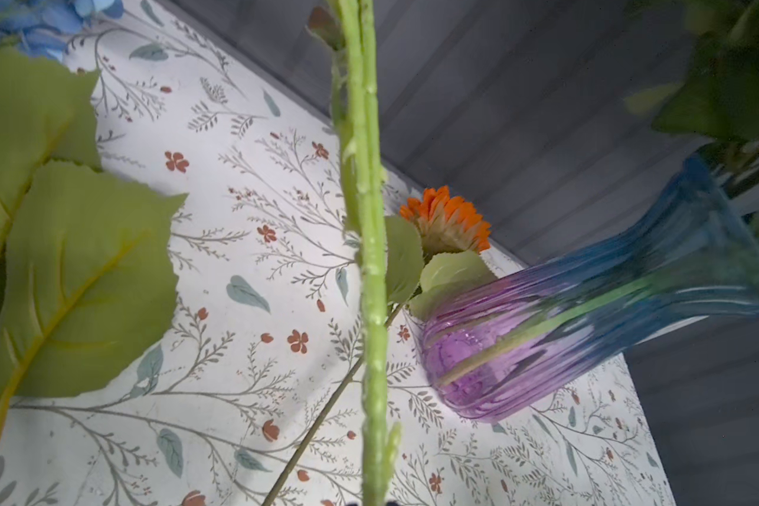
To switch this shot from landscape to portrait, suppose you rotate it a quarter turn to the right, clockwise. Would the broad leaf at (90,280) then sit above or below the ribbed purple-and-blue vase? above
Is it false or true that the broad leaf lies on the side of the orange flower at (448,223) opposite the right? true
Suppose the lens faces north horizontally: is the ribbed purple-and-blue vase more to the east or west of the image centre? east
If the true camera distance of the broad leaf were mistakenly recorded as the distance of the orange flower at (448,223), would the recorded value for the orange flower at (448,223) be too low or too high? too low
